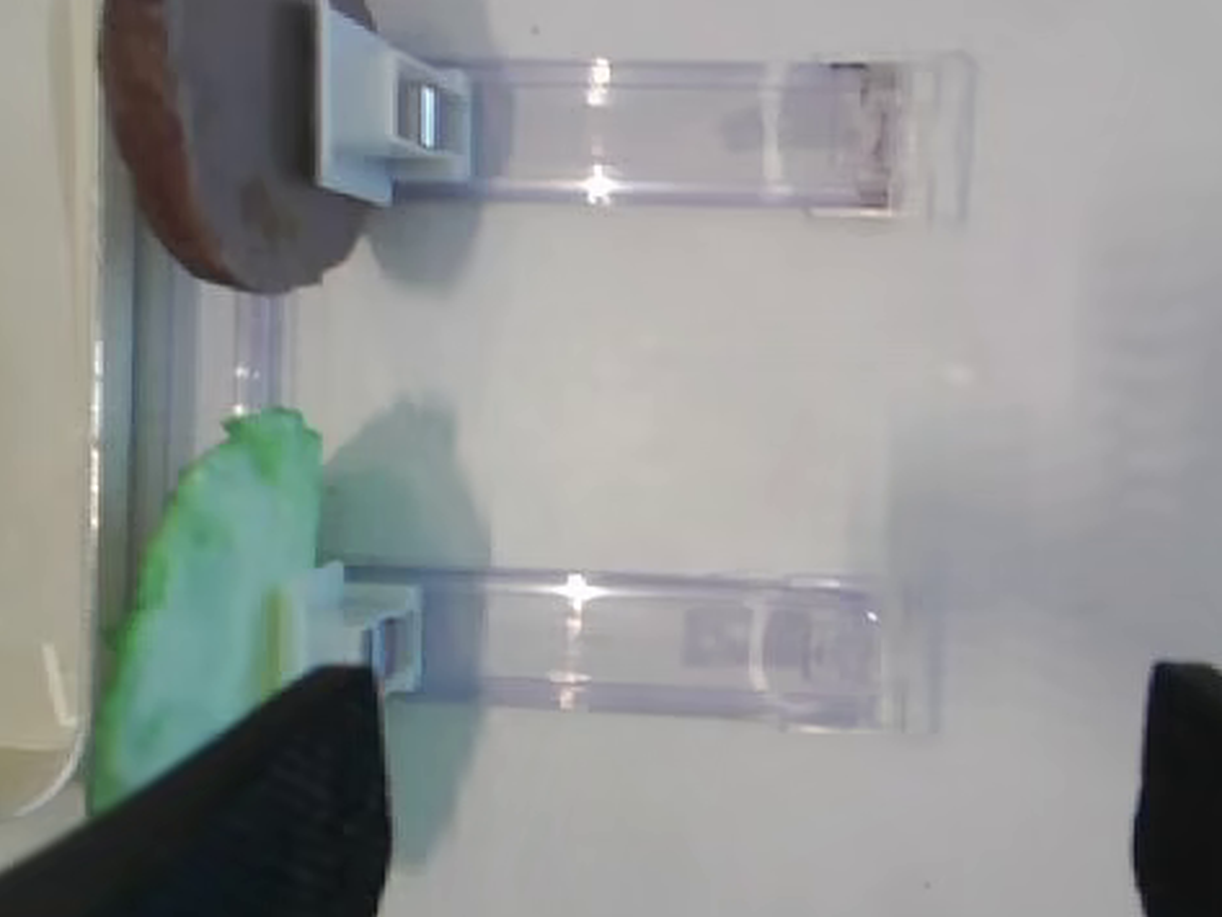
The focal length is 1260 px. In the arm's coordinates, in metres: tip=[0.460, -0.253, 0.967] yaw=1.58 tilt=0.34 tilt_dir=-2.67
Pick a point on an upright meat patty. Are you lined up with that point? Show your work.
Upright meat patty: pixel (210, 104)
Spot straight below the gripper: (873, 532)
Offset right in the image ≈ -0.117 m
Offset up in the image ≈ 0.085 m
Image right, in the arm's axes = (cos(yaw), sin(yaw)) = (cos(1.58), sin(1.58)) = (-0.009, 1.000)
Image up, in the arm's axes = (-sin(yaw), cos(yaw)) = (-1.000, -0.009)
Move = offset right * image right + offset up * image up = -0.117 * (-0.009, 1.000) + 0.085 * (-1.000, -0.009) = (-0.084, -0.118) m
New position = tip + move = (0.460, -0.253) + (-0.084, -0.118) = (0.376, -0.371) m
Distance to move = sqrt((-0.084)^2 + (-0.118)^2) = 0.145 m
Lined up (within 0.02 m)? 0.145 >= 0.02, so no
